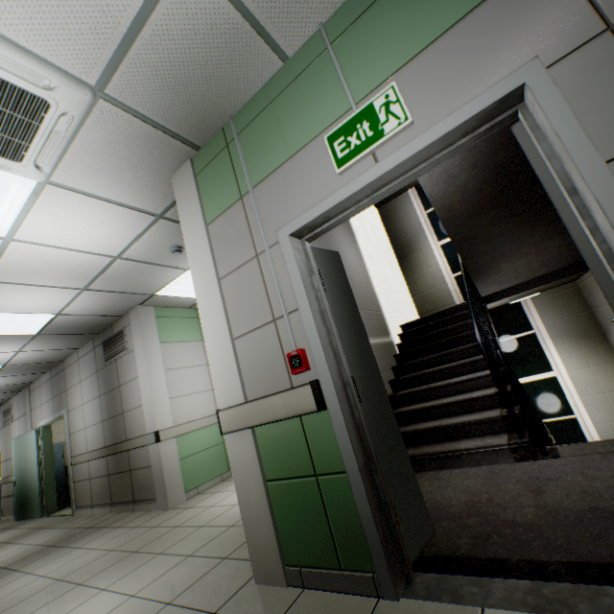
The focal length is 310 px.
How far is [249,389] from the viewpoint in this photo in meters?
2.20

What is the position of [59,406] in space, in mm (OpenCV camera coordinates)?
(-5800, 2322, 7180)

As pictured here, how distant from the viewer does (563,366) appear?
5.98m

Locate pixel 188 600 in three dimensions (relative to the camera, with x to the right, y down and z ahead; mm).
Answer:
(-807, 1995, 2090)

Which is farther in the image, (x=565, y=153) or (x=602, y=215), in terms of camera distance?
(x=565, y=153)

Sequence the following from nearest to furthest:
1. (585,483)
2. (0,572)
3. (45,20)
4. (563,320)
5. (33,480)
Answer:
1. (45,20)
2. (585,483)
3. (0,572)
4. (563,320)
5. (33,480)

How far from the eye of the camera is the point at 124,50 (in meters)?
1.84

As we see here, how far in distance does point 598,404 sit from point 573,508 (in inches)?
215

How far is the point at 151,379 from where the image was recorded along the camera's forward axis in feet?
16.7

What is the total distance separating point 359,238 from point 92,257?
440 centimetres

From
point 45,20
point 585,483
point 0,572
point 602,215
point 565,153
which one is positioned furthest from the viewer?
point 0,572

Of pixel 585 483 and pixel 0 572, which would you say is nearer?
pixel 585 483

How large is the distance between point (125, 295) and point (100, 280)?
653 millimetres

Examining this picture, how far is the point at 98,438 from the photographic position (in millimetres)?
6004

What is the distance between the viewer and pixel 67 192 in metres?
2.69

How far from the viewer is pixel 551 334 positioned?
6.13 m

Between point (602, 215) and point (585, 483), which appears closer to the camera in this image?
point (602, 215)

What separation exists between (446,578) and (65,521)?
7.57 metres

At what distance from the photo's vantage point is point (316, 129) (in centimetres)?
199

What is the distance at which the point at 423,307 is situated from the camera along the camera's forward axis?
7523mm

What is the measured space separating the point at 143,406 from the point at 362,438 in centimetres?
458

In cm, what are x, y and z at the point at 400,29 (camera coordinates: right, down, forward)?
(52, -154, 171)

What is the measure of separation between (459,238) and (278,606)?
4335mm
